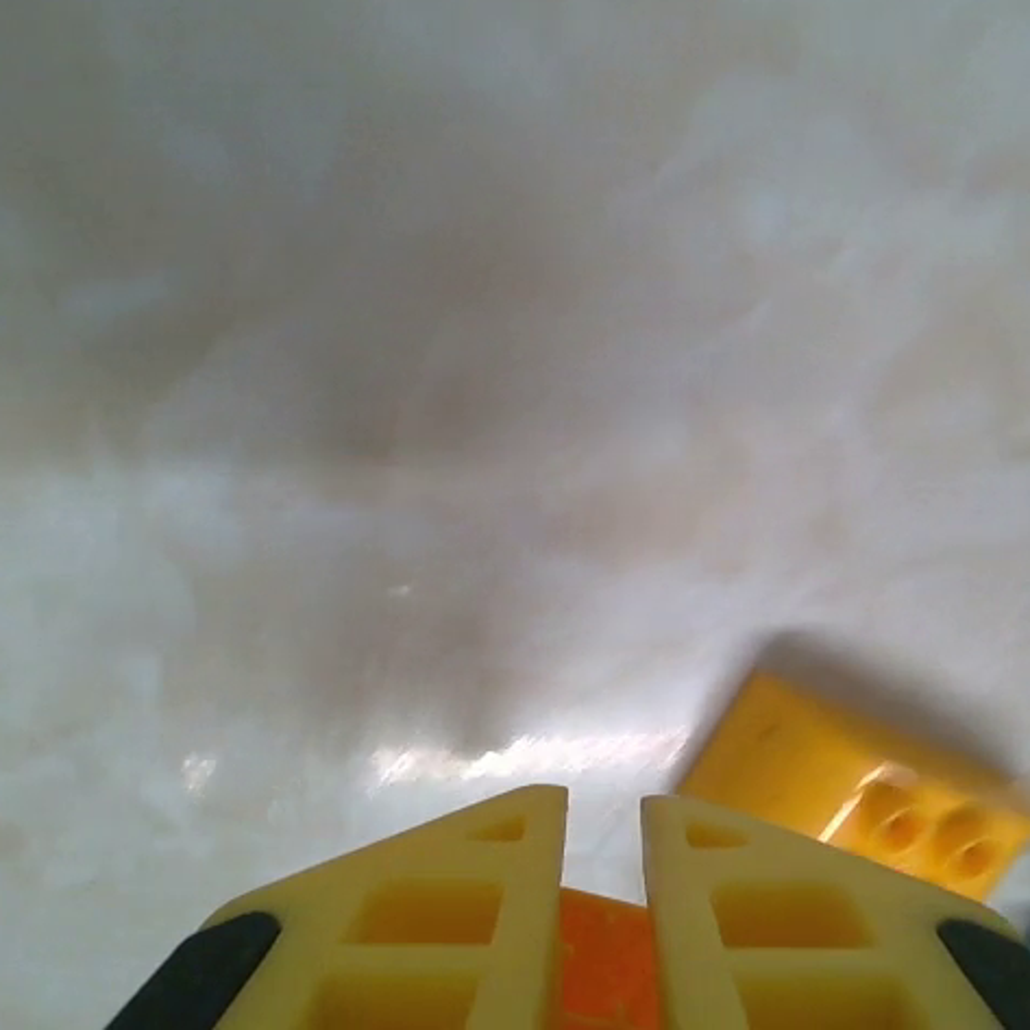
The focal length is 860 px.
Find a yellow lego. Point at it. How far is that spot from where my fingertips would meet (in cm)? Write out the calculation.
Where the fingertips would meet: pixel (609, 827), depth ≈ 9.4 cm
Yellow lego: pixel (798, 763), depth ≈ 13.7 cm
Forward = object depth − fingertip depth = 13.7 − 9.4 = 4.3 cm
Right of the fingertips ≈ 3.1 cm
Down from the fingertips ≈ 0.6 cm
Straight-line distance = √(forward² + right² + down²) = √(4.3² + 3.1² + 0.6²) = 5.3 cm
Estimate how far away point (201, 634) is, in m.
0.128
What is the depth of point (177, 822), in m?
0.137
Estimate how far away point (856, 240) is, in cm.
12.7
